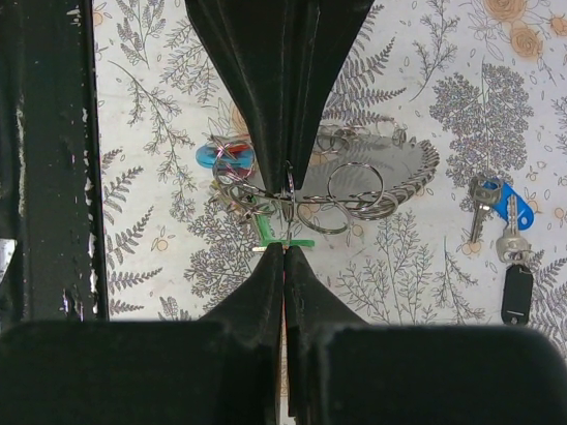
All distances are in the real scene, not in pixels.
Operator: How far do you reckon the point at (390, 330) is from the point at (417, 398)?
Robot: Approx. 0.6 cm.
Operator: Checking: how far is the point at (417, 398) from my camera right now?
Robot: Approx. 3.1 cm.
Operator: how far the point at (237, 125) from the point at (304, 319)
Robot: Approx. 23.3 cm.
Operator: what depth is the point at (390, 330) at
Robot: Approx. 3.4 cm.
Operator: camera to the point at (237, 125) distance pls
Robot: Approx. 29.5 cm.
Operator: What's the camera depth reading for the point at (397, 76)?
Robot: Approx. 31.5 cm.
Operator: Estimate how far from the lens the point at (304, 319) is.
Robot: Approx. 8.1 cm.
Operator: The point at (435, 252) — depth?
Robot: Approx. 30.1 cm.
